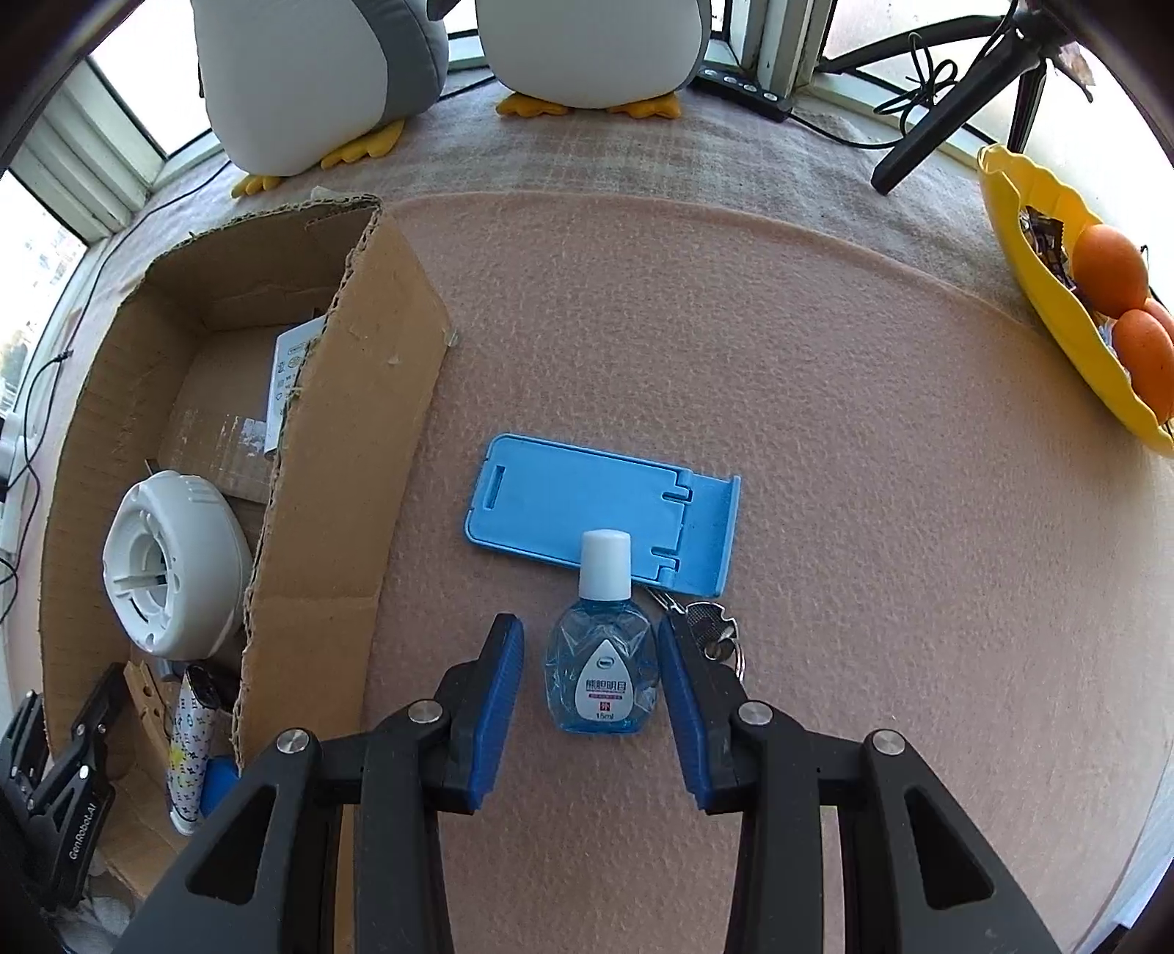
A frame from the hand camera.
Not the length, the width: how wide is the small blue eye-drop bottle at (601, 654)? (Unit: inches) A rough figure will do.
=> 1 in
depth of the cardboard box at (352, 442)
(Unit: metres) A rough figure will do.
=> 0.10 m
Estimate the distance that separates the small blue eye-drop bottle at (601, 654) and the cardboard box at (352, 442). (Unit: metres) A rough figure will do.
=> 0.08 m
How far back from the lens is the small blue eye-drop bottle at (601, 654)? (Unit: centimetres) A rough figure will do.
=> 11 cm
